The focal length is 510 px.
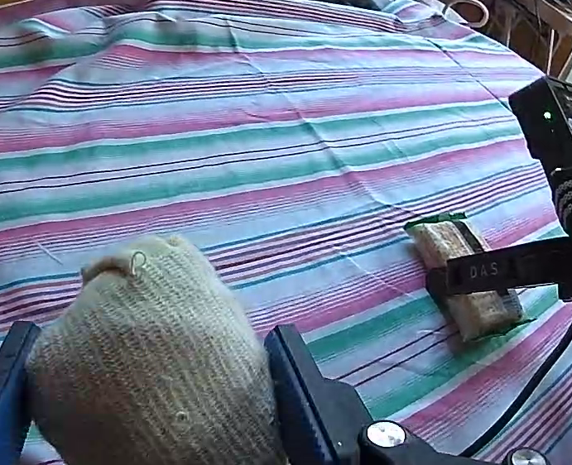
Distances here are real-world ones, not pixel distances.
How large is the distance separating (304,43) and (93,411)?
516 mm

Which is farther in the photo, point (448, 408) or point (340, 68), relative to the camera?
point (340, 68)

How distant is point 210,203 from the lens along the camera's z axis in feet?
1.068

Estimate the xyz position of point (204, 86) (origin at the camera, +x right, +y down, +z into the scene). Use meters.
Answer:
(-0.068, -0.126, 0.422)

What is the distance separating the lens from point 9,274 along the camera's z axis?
23.7cm

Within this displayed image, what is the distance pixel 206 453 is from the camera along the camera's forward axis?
0.294 ft

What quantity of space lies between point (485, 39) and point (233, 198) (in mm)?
677

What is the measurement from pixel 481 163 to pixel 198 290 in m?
0.436

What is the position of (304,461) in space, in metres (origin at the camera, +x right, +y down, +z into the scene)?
(0.005, 0.042, 0.087)

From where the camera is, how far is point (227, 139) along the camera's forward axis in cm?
37.9

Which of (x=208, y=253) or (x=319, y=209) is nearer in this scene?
(x=208, y=253)

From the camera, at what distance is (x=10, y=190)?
0.902 feet

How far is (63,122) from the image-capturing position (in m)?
0.335

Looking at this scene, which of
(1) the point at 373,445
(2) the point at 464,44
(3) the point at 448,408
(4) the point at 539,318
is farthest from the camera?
(2) the point at 464,44

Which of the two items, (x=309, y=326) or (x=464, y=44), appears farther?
(x=464, y=44)

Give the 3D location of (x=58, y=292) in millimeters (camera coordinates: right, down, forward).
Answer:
(-115, 32, 240)

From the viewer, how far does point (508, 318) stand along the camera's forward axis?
0.990 ft

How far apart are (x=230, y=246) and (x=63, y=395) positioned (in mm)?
217

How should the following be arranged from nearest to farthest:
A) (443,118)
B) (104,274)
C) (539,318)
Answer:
(104,274)
(539,318)
(443,118)

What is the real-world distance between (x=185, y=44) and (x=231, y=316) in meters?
0.398

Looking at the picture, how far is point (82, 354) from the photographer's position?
92 mm

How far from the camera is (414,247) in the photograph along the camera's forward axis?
1.180 ft

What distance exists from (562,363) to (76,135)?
0.385m
